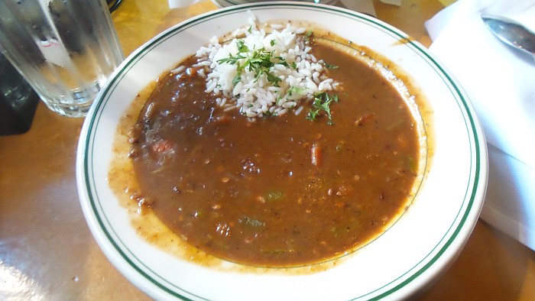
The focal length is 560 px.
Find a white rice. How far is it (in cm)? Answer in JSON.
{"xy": [260, 87], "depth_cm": 34.9}
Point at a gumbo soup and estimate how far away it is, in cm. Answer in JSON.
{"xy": [279, 148], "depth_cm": 31.9}
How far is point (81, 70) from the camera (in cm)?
35.5
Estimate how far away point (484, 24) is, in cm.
35.1
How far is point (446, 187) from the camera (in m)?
0.29
